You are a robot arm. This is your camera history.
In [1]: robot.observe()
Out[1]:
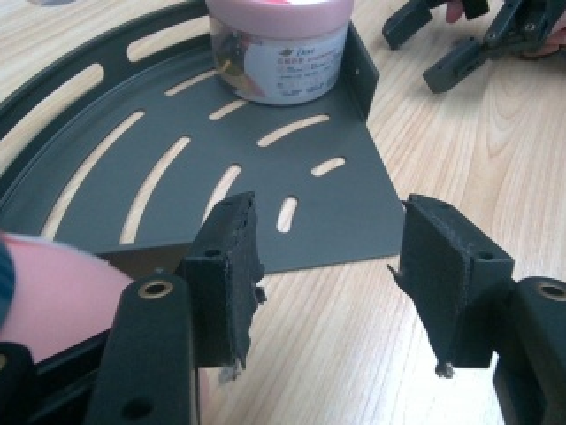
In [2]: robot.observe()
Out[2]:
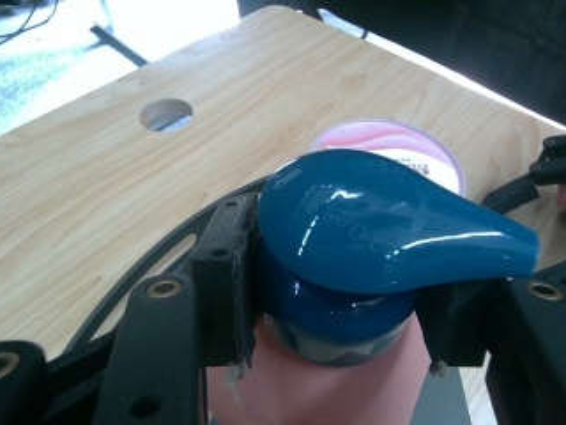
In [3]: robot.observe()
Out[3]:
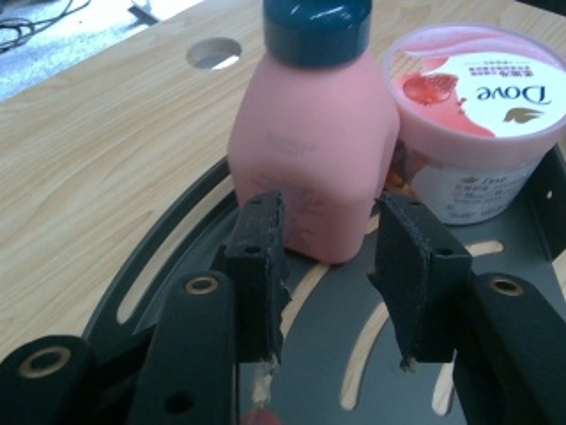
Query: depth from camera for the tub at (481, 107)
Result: The camera is 0.176 metres from the tub at (481, 107).
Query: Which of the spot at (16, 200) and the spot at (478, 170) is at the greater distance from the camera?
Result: Farther: the spot at (16, 200)
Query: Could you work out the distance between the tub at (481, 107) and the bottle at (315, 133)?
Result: Roughly 0.090 metres.
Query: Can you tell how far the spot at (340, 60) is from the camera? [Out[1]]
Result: 0.268 metres or so.
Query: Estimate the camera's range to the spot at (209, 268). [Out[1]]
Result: Its depth is about 0.074 metres.
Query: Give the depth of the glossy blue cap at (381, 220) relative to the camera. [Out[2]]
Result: That's 0.077 metres.
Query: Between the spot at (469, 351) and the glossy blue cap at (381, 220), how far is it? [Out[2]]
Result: Around 0.035 metres, point to point.
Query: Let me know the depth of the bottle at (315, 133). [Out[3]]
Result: About 0.143 metres.
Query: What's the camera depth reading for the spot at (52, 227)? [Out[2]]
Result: It's 0.290 metres away.
